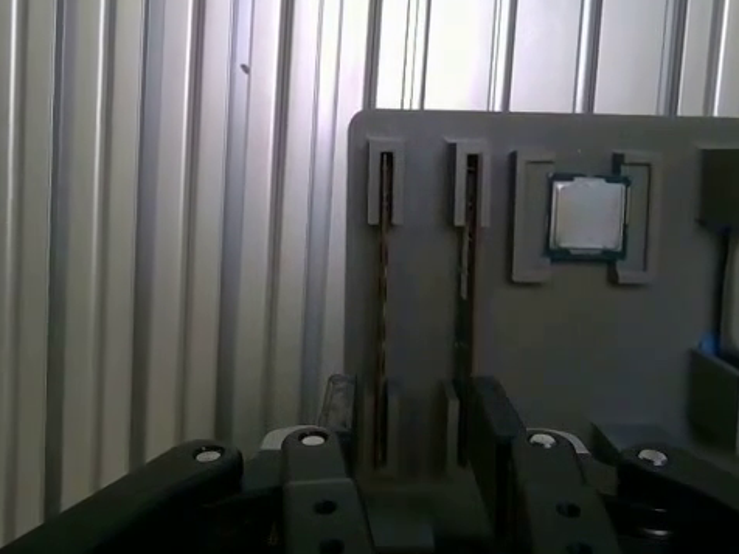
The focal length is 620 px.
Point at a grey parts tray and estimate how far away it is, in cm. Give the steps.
Position in the image: (589, 339)
Opposite edges: (347, 291), (718, 299)
Span in the image = √((718 - 347)² + (299 - 291)²) = 371 px
Real span ≈ 17.1 cm
Depth = focal length × real span / span in the image = 620 × 17.1 / 371 = 28.6 cm
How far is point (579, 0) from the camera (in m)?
0.277
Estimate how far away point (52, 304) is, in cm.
28.5
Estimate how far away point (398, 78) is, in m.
0.279
